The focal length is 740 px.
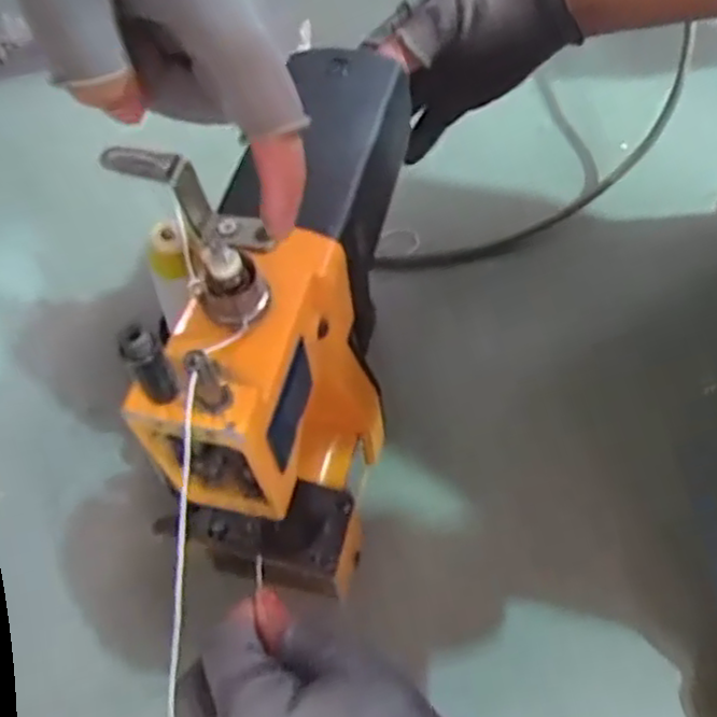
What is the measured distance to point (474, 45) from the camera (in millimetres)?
402

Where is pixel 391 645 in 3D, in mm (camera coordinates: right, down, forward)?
(19, 163, 419)

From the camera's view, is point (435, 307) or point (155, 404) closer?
point (155, 404)

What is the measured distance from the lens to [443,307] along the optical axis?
526mm

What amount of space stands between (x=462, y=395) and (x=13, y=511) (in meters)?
0.30

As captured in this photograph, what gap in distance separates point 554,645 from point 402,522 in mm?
140

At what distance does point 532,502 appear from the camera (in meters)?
0.47

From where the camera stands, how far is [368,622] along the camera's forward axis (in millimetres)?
424

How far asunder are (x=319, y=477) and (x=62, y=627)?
18.5cm

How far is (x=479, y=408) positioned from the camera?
0.50 meters

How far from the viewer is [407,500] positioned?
1.531 ft

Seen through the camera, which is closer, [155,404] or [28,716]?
[155,404]

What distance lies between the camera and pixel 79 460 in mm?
479

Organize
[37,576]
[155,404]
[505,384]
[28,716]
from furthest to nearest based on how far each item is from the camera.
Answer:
[505,384] → [37,576] → [28,716] → [155,404]

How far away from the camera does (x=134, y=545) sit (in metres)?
0.45

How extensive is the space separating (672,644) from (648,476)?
10.2cm

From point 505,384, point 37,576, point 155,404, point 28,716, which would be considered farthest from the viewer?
point 505,384

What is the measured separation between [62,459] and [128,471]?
1.87 inches

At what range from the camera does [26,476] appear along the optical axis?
1.563 ft

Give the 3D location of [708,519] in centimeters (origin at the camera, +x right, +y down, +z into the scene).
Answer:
(21.9, 10.1, 46.2)

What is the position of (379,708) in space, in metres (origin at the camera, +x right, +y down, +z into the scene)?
(0.007, 0.123, 0.259)

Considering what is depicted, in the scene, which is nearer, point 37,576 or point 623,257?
point 37,576

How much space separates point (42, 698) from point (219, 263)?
0.29 metres
